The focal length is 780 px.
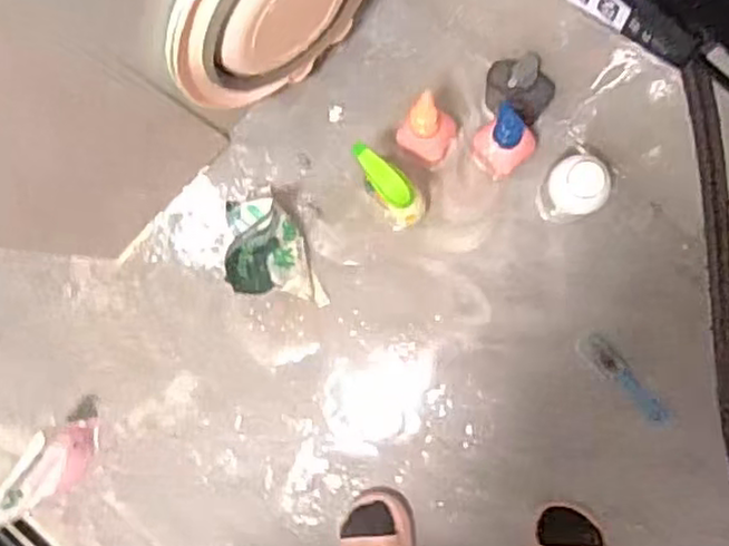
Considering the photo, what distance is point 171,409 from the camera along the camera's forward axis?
1141mm

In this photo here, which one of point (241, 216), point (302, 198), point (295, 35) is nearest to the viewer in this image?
point (295, 35)

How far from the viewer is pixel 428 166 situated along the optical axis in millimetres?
1088

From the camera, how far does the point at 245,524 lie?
1130 mm

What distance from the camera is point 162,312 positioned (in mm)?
1141

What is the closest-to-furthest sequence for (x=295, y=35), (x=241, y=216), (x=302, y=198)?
(x=295, y=35) < (x=241, y=216) < (x=302, y=198)

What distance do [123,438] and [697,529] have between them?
80.6 cm

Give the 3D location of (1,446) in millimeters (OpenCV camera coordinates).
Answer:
(-545, 260, 1165)

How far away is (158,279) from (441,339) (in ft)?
1.39

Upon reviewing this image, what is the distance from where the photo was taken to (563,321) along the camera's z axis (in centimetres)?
107.9

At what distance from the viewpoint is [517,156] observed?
3.284 feet

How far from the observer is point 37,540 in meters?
1.14

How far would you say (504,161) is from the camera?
1009mm

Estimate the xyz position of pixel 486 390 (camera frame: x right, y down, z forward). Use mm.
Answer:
(171, 165, 1090)

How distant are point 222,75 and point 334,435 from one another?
0.53 meters

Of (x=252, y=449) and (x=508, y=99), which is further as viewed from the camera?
(x=252, y=449)

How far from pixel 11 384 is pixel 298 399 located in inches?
17.20

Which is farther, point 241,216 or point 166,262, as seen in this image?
point 166,262

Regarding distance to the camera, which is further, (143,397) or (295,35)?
(143,397)

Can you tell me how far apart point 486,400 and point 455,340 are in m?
0.09

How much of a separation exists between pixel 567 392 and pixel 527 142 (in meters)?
0.35

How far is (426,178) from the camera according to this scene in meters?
1.10

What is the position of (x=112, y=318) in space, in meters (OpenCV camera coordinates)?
(-0.376, 0.067, 1.154)
